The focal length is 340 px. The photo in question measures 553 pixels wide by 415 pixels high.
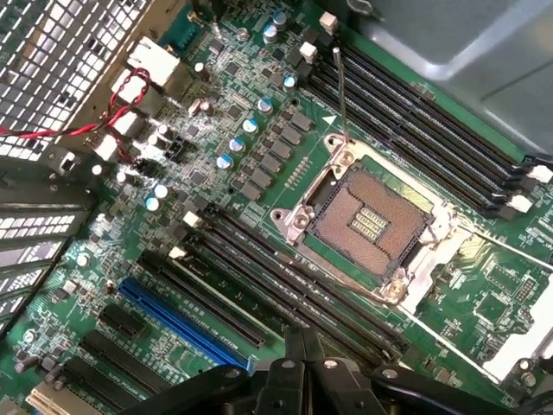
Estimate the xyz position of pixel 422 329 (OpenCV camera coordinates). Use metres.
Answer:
(0.090, 0.073, 0.207)

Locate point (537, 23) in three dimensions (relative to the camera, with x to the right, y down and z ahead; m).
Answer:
(0.102, -0.073, 0.132)

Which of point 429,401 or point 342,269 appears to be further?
point 342,269

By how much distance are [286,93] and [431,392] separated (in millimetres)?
172

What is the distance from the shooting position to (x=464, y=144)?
0.20 metres

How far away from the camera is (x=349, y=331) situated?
0.21 meters

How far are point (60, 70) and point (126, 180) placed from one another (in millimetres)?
68

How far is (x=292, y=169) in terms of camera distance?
0.21 metres

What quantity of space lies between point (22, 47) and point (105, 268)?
0.13 metres

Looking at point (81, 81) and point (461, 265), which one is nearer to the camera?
point (81, 81)

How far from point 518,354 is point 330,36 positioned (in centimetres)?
18.5

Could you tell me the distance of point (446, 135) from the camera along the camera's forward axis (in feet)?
0.66

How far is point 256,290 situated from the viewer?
209mm

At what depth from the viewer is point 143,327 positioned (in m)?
0.21

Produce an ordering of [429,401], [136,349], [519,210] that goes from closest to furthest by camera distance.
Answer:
[429,401]
[519,210]
[136,349]

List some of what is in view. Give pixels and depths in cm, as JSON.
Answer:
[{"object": "bare CPU socket", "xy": [372, 220], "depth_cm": 20.8}]

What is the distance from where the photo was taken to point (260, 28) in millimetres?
207

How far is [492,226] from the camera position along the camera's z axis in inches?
8.09
